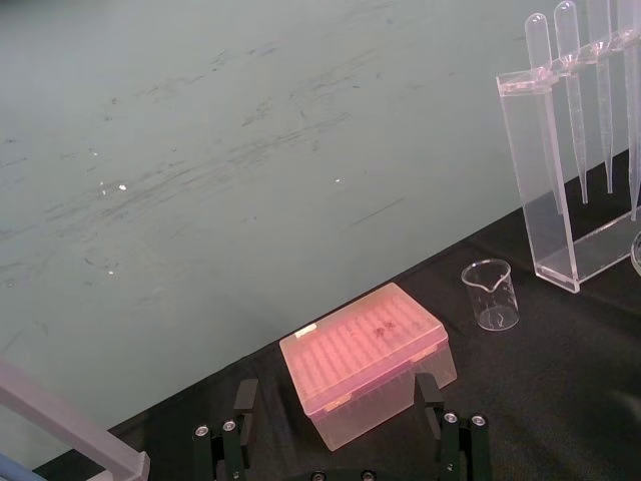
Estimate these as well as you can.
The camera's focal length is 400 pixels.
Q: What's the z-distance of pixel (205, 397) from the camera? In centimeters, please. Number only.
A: 44.6
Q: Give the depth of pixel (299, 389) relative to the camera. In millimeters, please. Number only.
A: 300
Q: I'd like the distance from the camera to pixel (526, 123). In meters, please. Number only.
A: 0.313
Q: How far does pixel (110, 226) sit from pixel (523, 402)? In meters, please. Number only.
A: 0.574
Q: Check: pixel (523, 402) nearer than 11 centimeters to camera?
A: No
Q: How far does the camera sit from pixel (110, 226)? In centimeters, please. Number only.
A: 59.3
